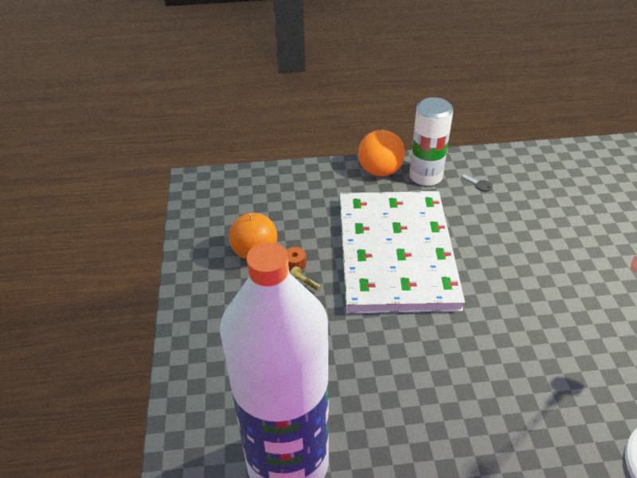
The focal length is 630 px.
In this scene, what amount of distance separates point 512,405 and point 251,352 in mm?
376

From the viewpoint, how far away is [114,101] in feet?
8.004

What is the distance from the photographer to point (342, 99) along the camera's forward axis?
95.60 inches

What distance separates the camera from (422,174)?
38.90 inches

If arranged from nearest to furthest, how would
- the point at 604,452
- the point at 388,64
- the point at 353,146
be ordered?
the point at 604,452
the point at 353,146
the point at 388,64

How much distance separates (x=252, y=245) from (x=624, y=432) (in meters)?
0.497

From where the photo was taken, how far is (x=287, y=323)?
48.0 centimetres

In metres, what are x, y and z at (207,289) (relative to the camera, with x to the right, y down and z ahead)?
(-0.150, 0.068, 0.857)

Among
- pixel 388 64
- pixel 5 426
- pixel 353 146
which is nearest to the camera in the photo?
pixel 5 426

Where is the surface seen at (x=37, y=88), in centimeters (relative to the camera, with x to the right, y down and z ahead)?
(-111.8, -59.6, 251.6)

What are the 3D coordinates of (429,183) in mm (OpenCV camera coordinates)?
(175, -87, 998)

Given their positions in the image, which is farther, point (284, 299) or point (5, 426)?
point (5, 426)

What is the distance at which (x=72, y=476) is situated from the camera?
1.360 metres

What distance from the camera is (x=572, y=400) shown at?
72.7 centimetres

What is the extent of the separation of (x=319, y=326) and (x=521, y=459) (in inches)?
12.69

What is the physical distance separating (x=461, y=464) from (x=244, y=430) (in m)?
0.247

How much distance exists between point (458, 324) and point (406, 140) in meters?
1.497

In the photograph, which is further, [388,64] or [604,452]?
[388,64]

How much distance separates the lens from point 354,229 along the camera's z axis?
912 millimetres

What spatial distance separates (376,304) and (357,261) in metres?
0.076

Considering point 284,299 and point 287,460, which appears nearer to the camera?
point 284,299

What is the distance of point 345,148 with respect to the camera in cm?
219.8

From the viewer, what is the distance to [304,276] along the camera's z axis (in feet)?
2.860
